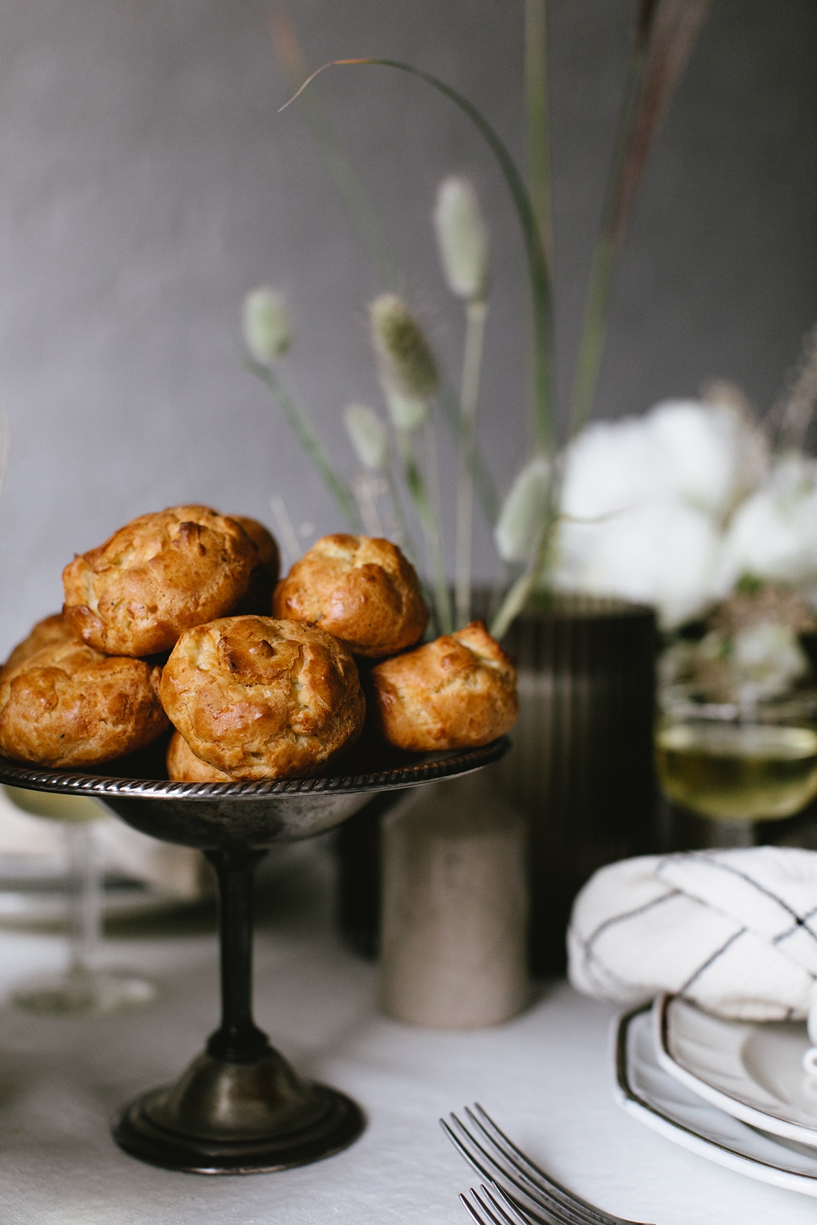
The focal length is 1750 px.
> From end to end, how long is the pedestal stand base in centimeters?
8 centimetres.
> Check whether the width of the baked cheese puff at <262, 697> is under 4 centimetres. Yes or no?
No.
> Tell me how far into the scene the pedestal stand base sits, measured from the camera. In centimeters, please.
58 centimetres.
